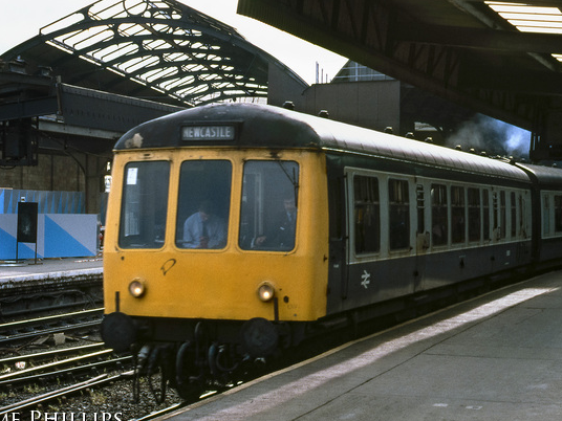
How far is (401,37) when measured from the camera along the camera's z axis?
57.0 ft

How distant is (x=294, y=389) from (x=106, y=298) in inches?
108

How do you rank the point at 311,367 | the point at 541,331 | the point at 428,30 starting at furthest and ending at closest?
the point at 428,30, the point at 541,331, the point at 311,367

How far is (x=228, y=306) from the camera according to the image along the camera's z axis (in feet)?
30.4

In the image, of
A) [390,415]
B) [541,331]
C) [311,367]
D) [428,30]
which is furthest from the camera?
[428,30]

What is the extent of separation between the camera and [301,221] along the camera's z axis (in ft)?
30.2

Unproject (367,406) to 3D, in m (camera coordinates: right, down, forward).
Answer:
(0.67, 1.53, 7.15)

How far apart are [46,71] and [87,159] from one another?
14.5 m

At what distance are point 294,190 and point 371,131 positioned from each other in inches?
106

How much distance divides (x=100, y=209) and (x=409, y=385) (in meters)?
32.9

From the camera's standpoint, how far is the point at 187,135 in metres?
9.62

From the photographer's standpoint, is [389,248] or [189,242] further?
[389,248]

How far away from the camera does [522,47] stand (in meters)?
17.5

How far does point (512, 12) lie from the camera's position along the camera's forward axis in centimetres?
1564

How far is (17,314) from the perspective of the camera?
737 inches

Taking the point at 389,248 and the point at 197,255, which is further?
the point at 389,248

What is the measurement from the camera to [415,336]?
1099 centimetres

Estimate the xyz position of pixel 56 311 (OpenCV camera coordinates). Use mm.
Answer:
(-4860, 2187, 20060)

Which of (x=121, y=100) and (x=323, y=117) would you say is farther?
(x=121, y=100)

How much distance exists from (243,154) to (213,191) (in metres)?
0.49

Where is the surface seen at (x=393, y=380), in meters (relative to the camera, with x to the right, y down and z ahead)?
(1.01, 1.52, 8.20)

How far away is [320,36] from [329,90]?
13794 millimetres

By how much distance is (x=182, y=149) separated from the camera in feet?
31.5
